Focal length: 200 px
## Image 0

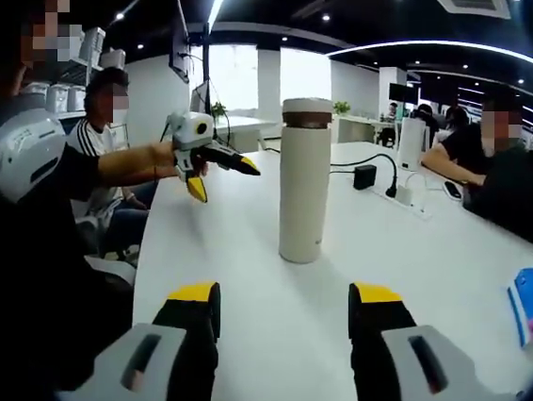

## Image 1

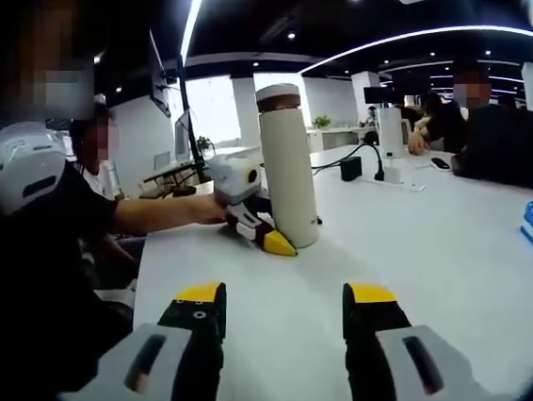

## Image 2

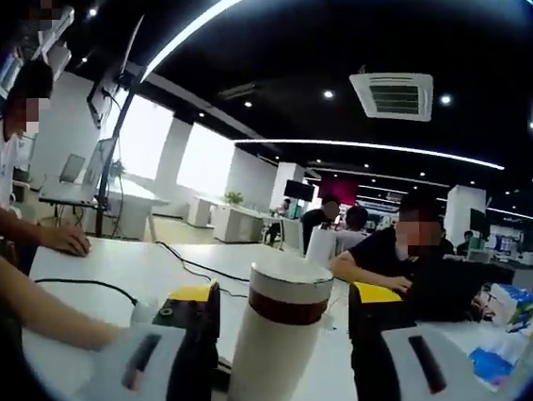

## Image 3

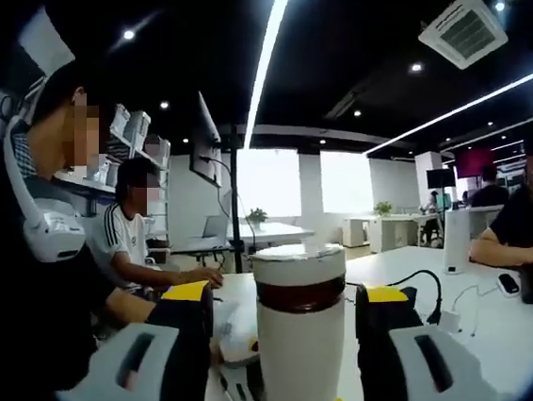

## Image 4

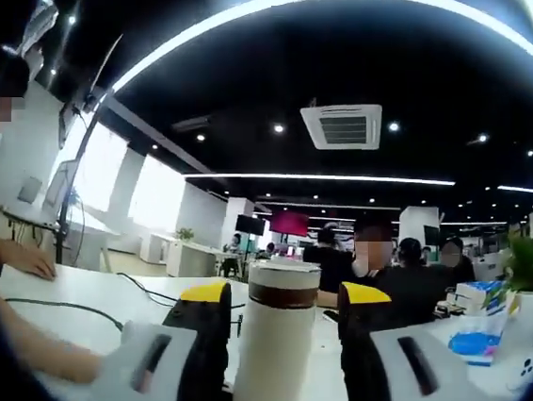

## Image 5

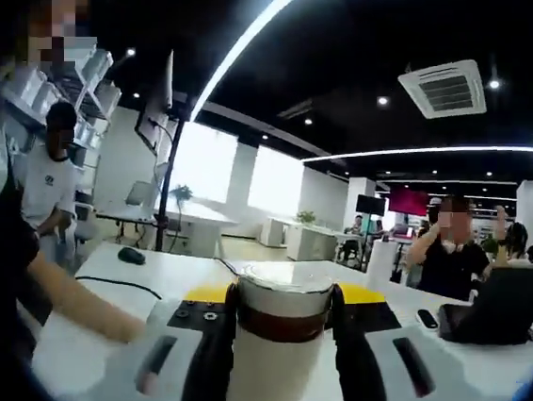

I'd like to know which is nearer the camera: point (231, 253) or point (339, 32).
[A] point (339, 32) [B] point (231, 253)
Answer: [A]
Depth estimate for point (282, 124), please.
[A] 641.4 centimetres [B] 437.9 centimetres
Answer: [B]
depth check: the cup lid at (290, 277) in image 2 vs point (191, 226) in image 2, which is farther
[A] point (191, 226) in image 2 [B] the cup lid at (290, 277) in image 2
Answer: [A]
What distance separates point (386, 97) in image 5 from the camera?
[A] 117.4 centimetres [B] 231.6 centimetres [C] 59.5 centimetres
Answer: [B]
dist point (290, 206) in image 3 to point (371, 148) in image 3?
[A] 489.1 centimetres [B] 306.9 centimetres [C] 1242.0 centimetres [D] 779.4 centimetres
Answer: [B]
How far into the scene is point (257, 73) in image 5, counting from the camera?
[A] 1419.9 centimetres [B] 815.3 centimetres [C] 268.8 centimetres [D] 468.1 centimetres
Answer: [C]
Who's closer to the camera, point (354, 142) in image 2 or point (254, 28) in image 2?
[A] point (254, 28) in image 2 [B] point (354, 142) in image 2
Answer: [A]
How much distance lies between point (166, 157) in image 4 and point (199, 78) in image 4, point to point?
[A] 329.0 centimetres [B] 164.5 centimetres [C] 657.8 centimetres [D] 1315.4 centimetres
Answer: [A]
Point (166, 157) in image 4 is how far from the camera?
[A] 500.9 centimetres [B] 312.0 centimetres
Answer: [A]
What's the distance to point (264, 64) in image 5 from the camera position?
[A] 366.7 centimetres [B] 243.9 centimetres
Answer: [B]
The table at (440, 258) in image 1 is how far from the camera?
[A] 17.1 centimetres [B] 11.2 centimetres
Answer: [A]
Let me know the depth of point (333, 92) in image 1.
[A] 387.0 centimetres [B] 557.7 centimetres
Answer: [B]
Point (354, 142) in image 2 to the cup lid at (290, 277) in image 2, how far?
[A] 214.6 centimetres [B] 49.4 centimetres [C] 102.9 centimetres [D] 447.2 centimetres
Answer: [D]
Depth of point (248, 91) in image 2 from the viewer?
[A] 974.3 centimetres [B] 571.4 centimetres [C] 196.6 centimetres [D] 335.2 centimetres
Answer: [D]
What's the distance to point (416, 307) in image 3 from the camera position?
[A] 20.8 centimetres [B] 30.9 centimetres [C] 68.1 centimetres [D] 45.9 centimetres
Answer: [B]
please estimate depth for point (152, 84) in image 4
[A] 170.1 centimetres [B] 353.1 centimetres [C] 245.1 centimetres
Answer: [C]
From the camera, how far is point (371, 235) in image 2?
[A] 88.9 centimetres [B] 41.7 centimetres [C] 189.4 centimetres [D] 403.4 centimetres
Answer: [A]
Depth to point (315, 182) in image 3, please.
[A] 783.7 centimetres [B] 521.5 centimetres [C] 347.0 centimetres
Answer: [B]
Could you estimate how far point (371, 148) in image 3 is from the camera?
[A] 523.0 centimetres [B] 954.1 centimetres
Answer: [A]
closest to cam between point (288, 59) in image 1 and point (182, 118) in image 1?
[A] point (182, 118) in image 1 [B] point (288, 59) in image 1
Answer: [A]
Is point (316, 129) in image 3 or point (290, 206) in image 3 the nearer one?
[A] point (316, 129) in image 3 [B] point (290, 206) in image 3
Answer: [A]
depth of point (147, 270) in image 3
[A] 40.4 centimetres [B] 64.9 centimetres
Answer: [B]
